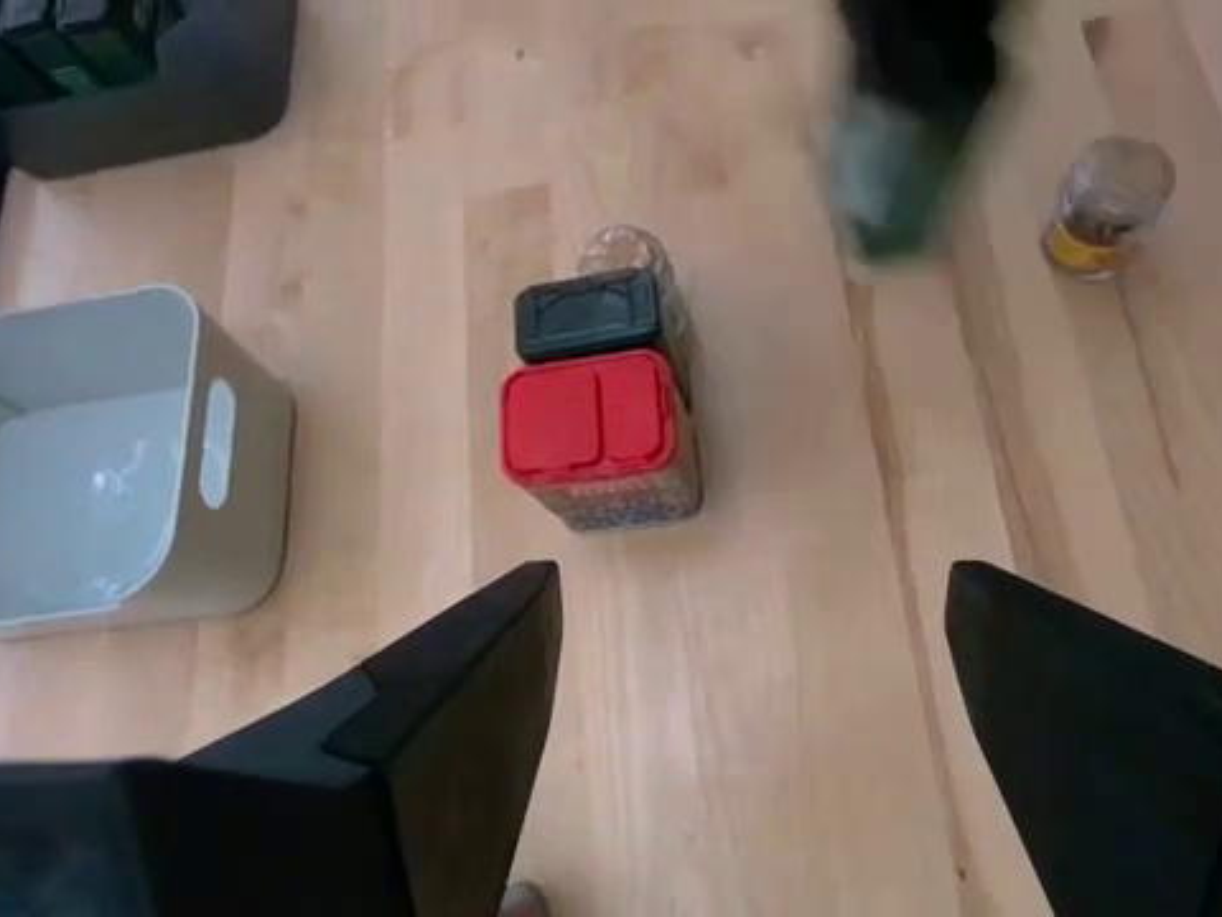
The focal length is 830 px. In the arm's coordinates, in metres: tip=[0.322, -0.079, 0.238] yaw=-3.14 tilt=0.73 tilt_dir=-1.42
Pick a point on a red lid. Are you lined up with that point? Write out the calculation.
Red lid: pixel (591, 419)
Going straight down, the gripper lands at: (783, 729)
Offset right in the picture ≈ -0.063 m
Offset up in the picture ≈ 0.103 m
Picture right, in the arm's axes = (cos(yaw), sin(yaw)) = (cos(-3.14), sin(-3.14)) = (-1.000, -0.002)
Picture up, in the arm's axes = (-sin(yaw), cos(yaw)) = (0.002, -1.000)
Move = offset right × picture right + offset up × picture up = -0.063 × (-1.000, -0.002) + 0.103 × (0.002, -1.000) = (0.063, -0.103) m
Goal = tip + move = (0.322, -0.079) + (0.063, -0.103) = (0.385, -0.182) m
Distance to move = √(0.063² + (-0.103)²) = 0.121 m
Lined up (within 0.02 m)? 0.121 ≥ 0.02, so no
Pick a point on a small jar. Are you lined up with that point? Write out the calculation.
Small jar: pixel (1121, 177)
Going straight down, the gripper lands at: (783, 729)
Offset right in the picture ≈ 0.144 m
Offset up in the picture ≈ 0.202 m
Picture right, in the arm's axes = (cos(yaw), sin(yaw)) = (cos(-3.14), sin(-3.14)) = (-1.000, -0.002)
Picture up, in the arm's axes = (-sin(yaw), cos(yaw)) = (0.002, -1.000)
Move = offset right × picture right + offset up × picture up = 0.144 × (-1.000, -0.002) + 0.202 × (0.002, -1.000) = (-0.144, -0.202) m
Goal = tip + move = (0.322, -0.079) + (-0.144, -0.202) = (0.178, -0.281) m
Distance to move = √((-0.144)² + (-0.202)²) = 0.248 m
Lined up (within 0.02 m)? 0.248 ≥ 0.02, so no
